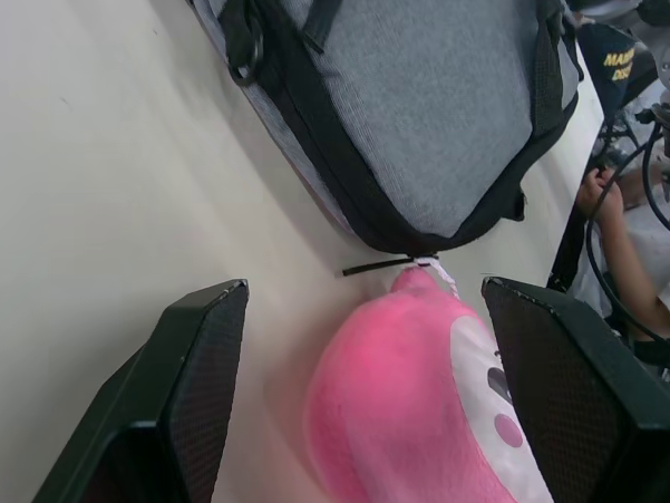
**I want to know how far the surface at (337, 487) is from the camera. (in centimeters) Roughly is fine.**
11 cm

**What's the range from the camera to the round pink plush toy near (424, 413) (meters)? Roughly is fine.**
0.10 m

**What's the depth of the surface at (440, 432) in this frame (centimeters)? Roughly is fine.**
10 cm

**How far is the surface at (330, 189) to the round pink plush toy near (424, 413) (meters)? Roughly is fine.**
0.08 m

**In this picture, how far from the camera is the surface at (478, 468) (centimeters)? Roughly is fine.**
10 cm

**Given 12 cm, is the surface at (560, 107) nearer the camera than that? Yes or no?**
no

